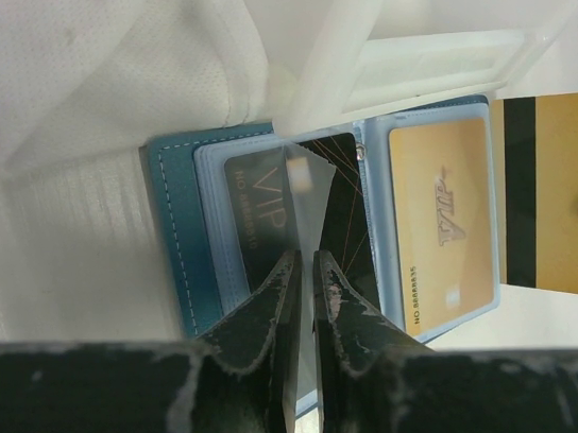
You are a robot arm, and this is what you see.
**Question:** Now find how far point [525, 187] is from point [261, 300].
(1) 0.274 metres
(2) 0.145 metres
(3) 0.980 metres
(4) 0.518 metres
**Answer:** (2) 0.145 metres

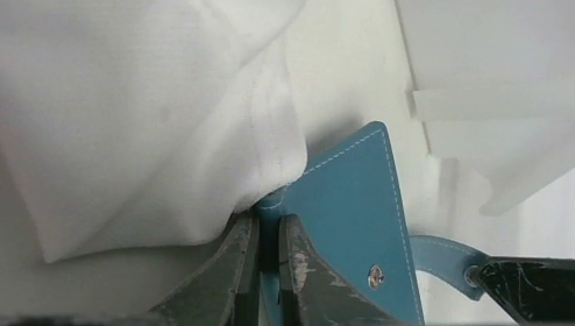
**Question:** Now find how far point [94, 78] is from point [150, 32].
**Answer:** 0.013 metres

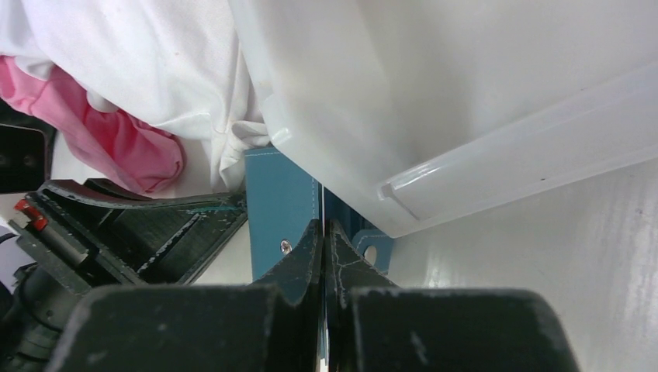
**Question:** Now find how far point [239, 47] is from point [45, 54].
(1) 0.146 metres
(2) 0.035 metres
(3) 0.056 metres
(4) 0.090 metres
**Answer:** (1) 0.146 metres

